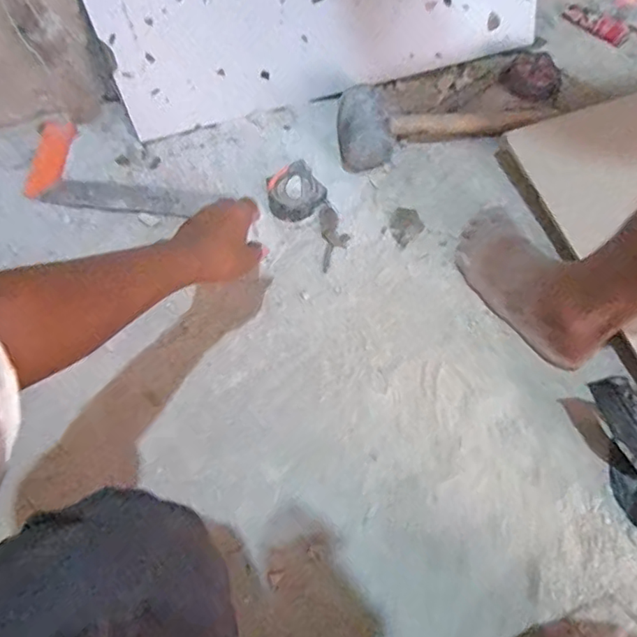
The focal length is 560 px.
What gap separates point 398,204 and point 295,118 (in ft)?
0.676

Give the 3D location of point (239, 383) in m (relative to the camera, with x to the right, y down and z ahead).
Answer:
(-0.093, 0.076, 0.662)

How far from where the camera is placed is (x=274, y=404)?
65.3cm

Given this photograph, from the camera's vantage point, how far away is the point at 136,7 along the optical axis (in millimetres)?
680

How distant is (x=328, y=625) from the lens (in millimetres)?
560

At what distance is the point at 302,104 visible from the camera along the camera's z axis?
2.600ft

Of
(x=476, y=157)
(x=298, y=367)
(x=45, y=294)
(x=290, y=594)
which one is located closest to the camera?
(x=45, y=294)

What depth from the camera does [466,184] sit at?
75.7 centimetres

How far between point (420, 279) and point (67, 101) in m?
0.580

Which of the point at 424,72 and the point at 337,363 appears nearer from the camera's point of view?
the point at 337,363

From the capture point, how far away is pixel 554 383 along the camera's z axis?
63.0 cm

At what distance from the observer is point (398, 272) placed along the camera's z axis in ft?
2.320

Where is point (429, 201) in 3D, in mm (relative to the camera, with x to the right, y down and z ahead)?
(152, -160, 747)

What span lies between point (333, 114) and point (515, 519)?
1.870 feet

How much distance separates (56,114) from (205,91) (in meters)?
0.242

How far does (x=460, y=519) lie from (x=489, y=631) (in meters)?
0.100

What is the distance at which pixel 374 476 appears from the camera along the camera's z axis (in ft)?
1.995

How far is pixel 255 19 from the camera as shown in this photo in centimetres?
71.9

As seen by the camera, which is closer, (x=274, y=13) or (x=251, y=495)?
(x=251, y=495)

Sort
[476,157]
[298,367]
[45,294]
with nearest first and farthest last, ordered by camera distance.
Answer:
1. [45,294]
2. [298,367]
3. [476,157]

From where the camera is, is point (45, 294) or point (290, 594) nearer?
point (45, 294)

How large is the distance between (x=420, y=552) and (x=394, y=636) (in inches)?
3.08

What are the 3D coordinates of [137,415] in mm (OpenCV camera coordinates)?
(-206, 109, 645)
